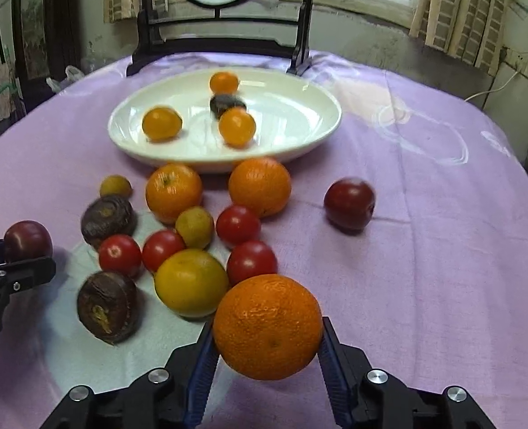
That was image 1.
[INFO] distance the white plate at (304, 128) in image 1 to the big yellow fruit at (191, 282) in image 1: 223 millimeters.
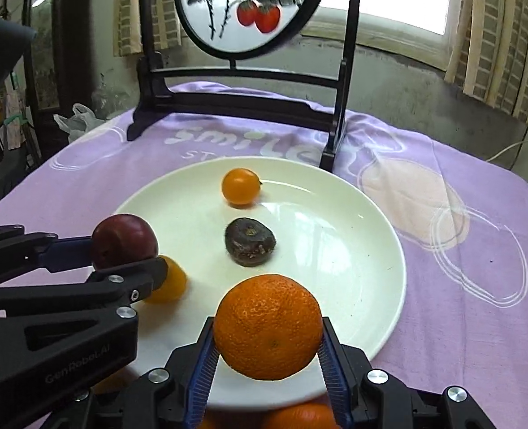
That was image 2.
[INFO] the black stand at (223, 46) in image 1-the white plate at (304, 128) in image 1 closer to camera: The white plate.
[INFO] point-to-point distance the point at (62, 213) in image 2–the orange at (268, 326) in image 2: 322 millimeters.
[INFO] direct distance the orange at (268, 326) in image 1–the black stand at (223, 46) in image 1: 550 millimeters.
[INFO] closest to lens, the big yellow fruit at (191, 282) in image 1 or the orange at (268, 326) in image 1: The orange.
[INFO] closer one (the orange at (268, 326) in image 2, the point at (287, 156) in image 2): The orange at (268, 326) in image 2.
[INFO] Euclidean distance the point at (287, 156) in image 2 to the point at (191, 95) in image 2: 221 millimeters.
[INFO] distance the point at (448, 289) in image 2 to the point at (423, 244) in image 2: 58 millimeters.
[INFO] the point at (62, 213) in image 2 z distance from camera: 282 millimeters.
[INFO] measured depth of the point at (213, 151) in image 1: 259 millimeters.
